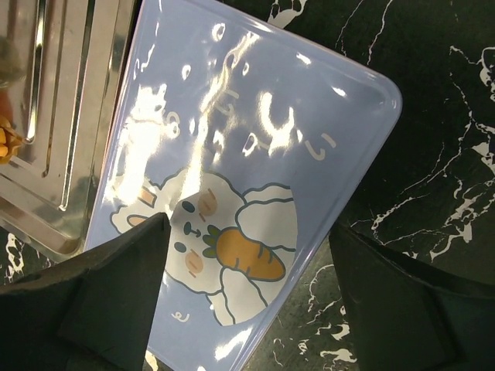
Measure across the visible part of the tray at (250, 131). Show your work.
Physical size ~ 11.5 cm
Opposite edges: (109, 148), (322, 241)
Size in the image = sqrt((322 - 109)**2 + (241 - 148)**2) = 232 px
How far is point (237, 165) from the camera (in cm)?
13.4
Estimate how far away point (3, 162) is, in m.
0.268
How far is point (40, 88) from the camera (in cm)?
23.4
